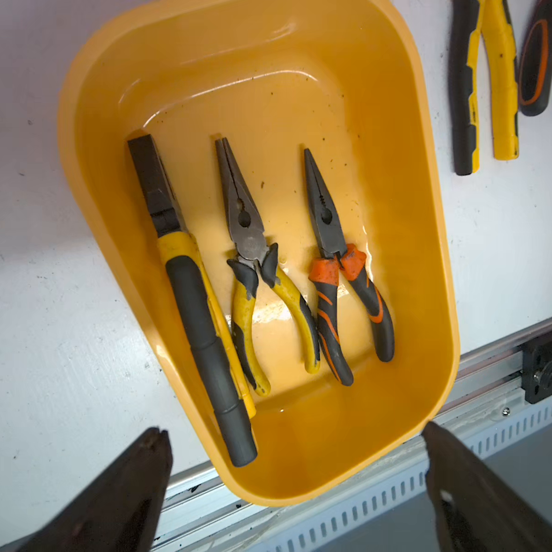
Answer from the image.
(1) For a straight-on approach to the storage box at column 280, row 95, what lateral and vertical repositioning does the gripper need first in millimetres? Return JSON. Positive means right and down.
Solution: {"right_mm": -7, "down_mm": -93}
(2) Looking down the gripper's axis, how far ahead of the tips is the storage box at column 280, row 95 in millimetres? Return JSON.
Solution: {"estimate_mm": 154}
